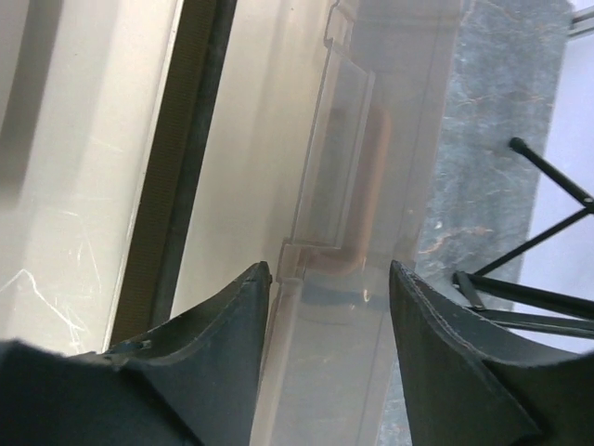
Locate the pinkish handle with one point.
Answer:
(373, 177)

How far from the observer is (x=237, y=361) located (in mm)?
100

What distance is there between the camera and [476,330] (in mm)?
80

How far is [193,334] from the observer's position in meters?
0.084

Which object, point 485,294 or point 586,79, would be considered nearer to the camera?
point 485,294

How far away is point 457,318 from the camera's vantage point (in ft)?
0.288

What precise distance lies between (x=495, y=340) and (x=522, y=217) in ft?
1.790

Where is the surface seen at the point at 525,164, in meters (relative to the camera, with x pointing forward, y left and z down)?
(0.536, -0.322, -0.082)

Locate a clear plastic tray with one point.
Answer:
[341, 167]

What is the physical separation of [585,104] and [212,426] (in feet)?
2.289

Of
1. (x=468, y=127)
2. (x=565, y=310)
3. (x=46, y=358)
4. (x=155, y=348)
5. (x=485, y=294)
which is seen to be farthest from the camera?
(x=468, y=127)

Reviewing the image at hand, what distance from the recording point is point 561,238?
1.830 feet

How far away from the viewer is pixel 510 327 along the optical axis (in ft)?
0.976

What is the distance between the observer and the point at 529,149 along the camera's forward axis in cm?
49.0

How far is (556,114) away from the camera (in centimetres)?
59.6

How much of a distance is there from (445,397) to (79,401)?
0.195ft

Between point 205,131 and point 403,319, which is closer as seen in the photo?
point 403,319

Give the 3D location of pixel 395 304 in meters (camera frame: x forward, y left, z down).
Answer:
(0.129, -0.033, 0.027)
